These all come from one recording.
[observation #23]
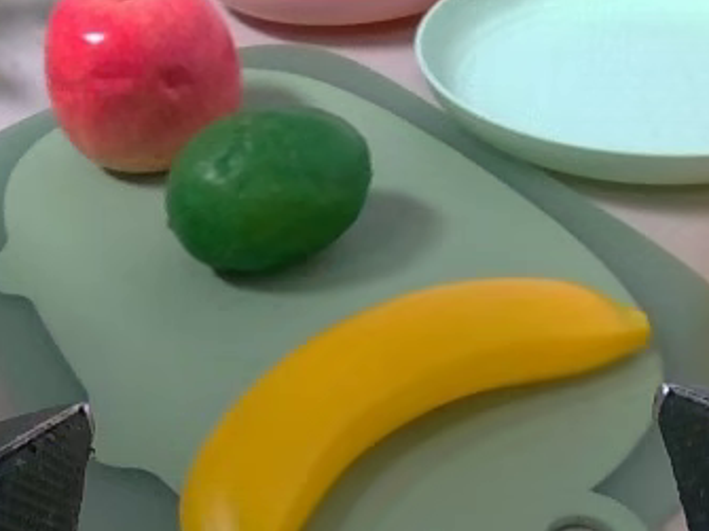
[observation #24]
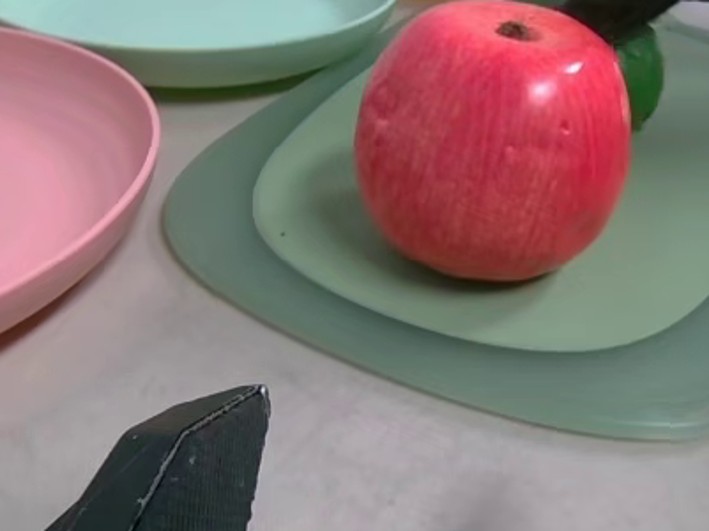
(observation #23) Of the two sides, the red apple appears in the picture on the left.
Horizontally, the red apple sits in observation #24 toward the right.
